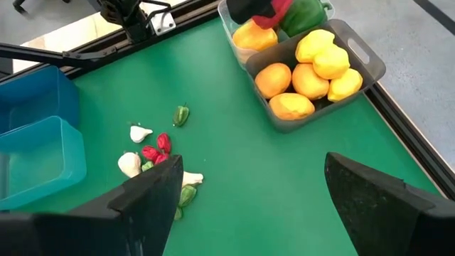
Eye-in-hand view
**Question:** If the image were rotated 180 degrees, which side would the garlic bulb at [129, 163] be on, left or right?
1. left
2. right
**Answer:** 2

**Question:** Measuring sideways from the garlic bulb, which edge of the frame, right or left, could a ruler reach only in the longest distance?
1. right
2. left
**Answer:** 1

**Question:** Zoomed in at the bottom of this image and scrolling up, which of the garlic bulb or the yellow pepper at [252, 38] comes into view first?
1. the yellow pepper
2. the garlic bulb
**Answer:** 2

